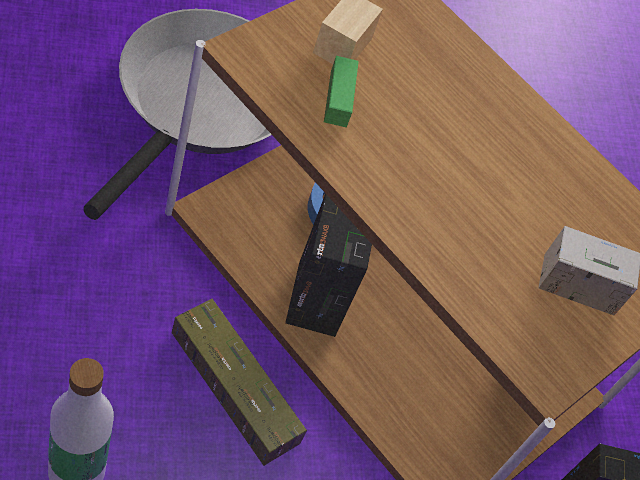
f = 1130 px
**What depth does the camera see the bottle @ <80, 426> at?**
1.06 m.

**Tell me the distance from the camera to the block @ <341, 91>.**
1.13 m.

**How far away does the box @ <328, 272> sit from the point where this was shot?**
1.23 m.

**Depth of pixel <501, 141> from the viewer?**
1.17 m.

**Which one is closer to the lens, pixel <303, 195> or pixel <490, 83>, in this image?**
Pixel <490, 83>.

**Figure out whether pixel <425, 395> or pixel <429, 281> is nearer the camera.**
Pixel <429, 281>.

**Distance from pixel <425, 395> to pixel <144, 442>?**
0.33 m.

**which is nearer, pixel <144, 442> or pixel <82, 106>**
Pixel <144, 442>.

